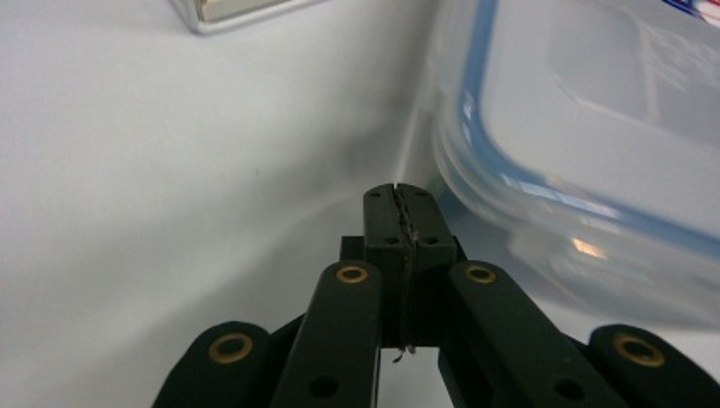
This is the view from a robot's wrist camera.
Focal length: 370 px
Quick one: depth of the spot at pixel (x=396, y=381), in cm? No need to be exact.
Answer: 11 cm
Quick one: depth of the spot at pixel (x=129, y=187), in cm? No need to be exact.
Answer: 12 cm
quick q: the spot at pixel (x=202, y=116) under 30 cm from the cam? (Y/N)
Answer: Y
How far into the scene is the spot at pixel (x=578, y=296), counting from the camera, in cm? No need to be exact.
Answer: 14 cm
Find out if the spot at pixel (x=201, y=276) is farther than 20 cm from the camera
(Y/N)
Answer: N
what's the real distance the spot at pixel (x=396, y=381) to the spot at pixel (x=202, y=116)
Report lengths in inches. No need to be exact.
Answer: 4 in
